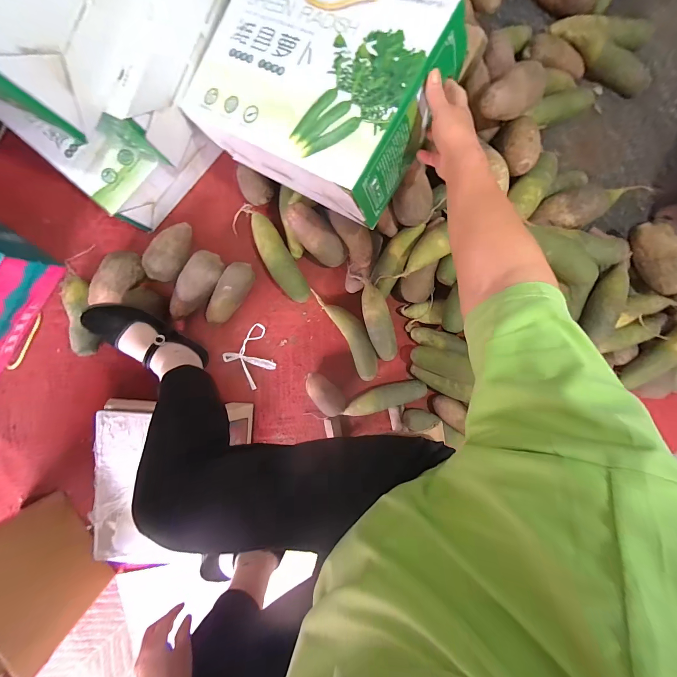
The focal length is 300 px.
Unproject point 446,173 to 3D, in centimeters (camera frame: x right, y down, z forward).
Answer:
(13.9, -21.3, 38.8)

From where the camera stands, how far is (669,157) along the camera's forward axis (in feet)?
2.336

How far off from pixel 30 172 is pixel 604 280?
1306mm

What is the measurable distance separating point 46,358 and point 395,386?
828 millimetres

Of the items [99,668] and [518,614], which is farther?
[99,668]

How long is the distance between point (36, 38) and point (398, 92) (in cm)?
40.0

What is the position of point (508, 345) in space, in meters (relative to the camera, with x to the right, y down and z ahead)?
(0.132, 0.005, 0.233)

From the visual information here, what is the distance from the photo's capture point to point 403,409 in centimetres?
73.1

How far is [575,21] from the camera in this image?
0.639m

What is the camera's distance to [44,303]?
2.278 ft

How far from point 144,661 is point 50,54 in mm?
742

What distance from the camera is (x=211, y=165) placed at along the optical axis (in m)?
0.677

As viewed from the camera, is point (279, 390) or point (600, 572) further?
point (279, 390)

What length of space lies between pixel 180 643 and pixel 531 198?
0.885 meters

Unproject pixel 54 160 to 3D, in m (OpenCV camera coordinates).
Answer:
(-0.509, -0.319, 0.540)

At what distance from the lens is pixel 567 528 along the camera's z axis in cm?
15.4

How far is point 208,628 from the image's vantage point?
20.82 inches

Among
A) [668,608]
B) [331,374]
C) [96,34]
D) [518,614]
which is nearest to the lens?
[668,608]

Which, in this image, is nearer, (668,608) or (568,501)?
(668,608)

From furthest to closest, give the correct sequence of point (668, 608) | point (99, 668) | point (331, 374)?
1. point (99, 668)
2. point (331, 374)
3. point (668, 608)

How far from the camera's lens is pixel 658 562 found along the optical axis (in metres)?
0.133

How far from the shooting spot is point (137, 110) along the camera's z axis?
441 mm

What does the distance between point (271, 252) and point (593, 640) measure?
0.664 metres
